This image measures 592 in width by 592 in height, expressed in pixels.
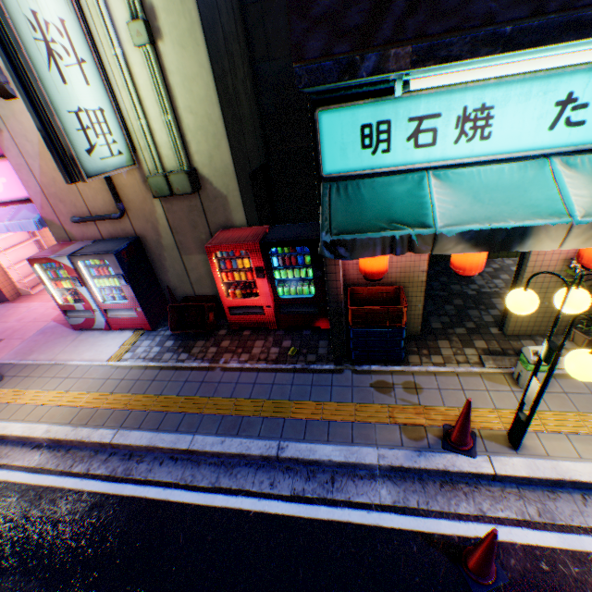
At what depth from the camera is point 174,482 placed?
14.0ft

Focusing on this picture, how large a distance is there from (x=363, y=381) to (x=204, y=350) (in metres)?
3.40

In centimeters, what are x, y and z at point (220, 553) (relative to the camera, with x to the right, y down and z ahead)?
(-89, 303, 348)

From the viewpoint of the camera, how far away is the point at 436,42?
2.20 meters

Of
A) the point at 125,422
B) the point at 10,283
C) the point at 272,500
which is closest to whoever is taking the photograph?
the point at 272,500

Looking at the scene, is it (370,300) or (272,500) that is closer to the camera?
(272,500)

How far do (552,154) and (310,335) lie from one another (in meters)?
4.64

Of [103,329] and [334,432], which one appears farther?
[103,329]

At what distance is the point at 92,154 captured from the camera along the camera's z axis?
4738mm

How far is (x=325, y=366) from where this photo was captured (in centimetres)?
546

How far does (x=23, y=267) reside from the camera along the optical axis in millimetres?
10094

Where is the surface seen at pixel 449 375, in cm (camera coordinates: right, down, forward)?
(255, 132, 493)

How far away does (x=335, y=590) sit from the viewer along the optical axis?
10.1 feet

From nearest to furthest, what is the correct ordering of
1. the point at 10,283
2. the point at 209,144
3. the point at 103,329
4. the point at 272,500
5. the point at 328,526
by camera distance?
1. the point at 328,526
2. the point at 272,500
3. the point at 209,144
4. the point at 103,329
5. the point at 10,283

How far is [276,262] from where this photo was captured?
229 inches

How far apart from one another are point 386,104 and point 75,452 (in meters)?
6.78

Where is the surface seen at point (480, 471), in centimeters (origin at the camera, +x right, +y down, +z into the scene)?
(228, 216, 365)

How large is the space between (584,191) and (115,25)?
7033 mm

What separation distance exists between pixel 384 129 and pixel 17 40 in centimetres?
469

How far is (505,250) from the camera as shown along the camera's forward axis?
10.8 ft

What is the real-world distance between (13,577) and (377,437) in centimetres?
480

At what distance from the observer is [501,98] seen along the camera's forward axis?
3.08 metres

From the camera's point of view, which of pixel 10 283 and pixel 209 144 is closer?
pixel 209 144
